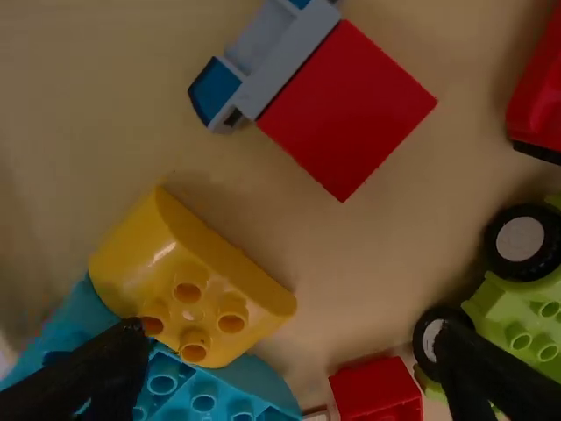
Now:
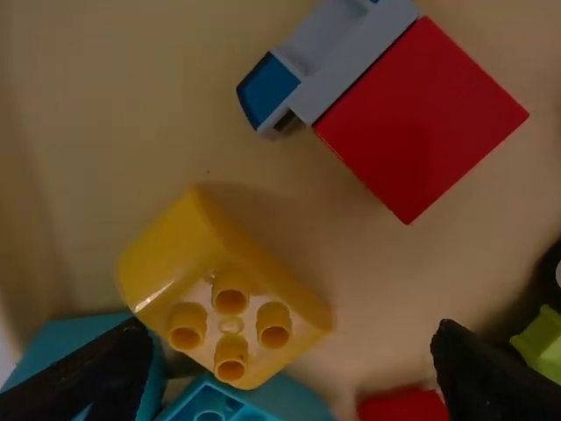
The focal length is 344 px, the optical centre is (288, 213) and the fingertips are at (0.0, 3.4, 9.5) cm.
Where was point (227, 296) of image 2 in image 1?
[185, 288]
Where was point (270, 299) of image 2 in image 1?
[226, 290]
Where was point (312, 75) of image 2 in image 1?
[252, 76]
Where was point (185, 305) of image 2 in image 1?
[148, 296]
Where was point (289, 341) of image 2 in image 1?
[246, 327]
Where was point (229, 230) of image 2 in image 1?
[187, 228]
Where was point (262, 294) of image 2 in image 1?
[217, 286]
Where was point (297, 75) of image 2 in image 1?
[239, 76]
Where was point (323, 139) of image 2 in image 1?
[266, 132]
